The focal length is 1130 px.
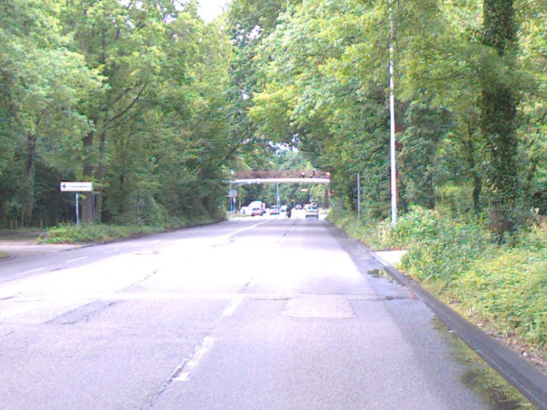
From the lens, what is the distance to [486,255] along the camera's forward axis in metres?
16.3

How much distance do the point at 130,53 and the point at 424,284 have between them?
38.0m

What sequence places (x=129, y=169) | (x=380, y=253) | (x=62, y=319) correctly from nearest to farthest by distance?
(x=62, y=319) → (x=380, y=253) → (x=129, y=169)

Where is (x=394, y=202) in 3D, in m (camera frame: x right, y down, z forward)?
(4.59, -0.09, 42.57)

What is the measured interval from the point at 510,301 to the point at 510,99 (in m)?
8.11

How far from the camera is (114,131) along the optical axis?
6950 centimetres

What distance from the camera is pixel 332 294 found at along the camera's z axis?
19.2 meters

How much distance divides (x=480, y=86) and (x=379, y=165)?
2882 cm

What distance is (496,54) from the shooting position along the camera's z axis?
18.7 metres

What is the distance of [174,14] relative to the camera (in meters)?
59.6

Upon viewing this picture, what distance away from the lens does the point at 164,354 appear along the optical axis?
11473 millimetres

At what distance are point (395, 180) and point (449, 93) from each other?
24759mm

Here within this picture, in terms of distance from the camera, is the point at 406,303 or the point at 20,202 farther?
the point at 20,202

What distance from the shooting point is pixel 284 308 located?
1664cm

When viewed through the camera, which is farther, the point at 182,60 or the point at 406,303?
the point at 182,60

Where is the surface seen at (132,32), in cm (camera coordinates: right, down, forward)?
(-686, -800, 5570)

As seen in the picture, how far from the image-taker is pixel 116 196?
70937 millimetres

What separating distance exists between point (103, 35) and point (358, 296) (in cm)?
4299

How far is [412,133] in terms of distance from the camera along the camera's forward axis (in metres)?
37.9

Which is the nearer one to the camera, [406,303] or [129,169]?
[406,303]

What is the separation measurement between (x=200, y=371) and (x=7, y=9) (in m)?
22.2

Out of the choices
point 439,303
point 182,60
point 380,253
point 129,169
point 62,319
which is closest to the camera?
point 62,319

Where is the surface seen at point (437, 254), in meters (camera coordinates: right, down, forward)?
(3.05, 0.87, 20.95)
